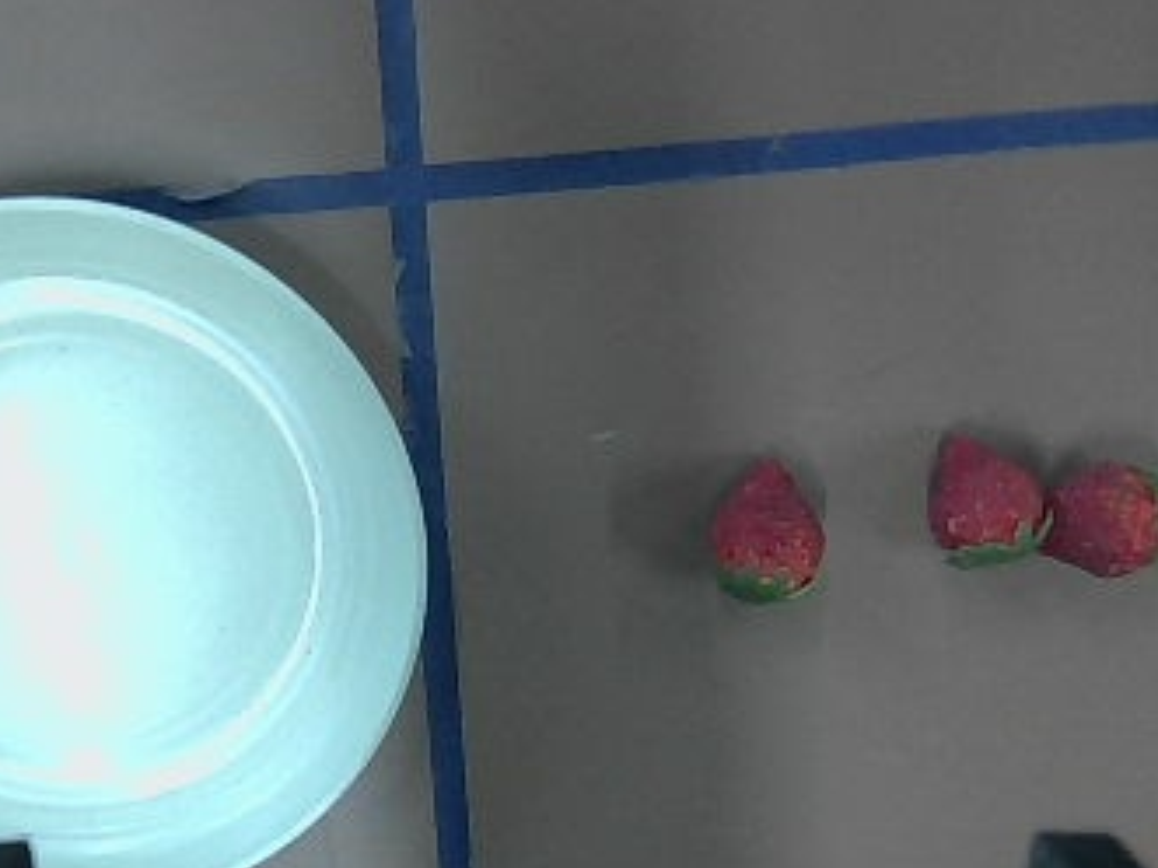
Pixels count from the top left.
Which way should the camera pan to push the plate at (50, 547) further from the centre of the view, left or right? Right.
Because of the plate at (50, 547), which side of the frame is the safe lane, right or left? Right.
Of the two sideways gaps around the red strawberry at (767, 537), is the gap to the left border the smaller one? No.
